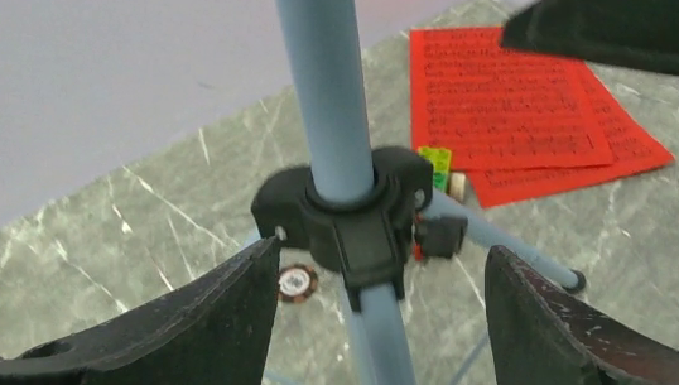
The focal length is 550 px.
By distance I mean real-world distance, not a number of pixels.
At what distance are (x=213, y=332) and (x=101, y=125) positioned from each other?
54.5 centimetres

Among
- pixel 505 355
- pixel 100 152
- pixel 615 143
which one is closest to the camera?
pixel 505 355

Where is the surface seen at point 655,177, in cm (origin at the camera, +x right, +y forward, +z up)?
(32.0, 51.7, 1.5)

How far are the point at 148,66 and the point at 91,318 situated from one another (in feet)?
0.84

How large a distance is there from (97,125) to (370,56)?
13.44 inches

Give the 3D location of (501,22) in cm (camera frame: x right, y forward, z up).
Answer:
(23.4, 76.0, 24.5)

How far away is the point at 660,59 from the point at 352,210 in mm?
99

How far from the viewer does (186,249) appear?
0.53 meters

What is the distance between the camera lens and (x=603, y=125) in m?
0.58

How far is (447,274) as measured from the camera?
1.543ft

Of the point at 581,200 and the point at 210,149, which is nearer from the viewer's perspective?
the point at 581,200

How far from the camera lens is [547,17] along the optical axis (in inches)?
5.71

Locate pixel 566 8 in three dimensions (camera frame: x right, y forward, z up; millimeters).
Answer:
(62, 143, 51)

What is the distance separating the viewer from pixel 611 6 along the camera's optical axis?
14.0 cm

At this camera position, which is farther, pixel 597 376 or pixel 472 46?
pixel 472 46

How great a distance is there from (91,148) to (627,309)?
1.773 ft

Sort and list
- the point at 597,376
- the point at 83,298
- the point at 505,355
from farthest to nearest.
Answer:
1. the point at 83,298
2. the point at 505,355
3. the point at 597,376

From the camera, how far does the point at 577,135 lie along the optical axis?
57.1 cm

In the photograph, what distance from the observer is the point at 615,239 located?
0.47 meters

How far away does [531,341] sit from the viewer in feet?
0.30

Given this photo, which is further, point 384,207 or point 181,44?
point 181,44

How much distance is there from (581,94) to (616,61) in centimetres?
53.1

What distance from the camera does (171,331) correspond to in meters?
0.09
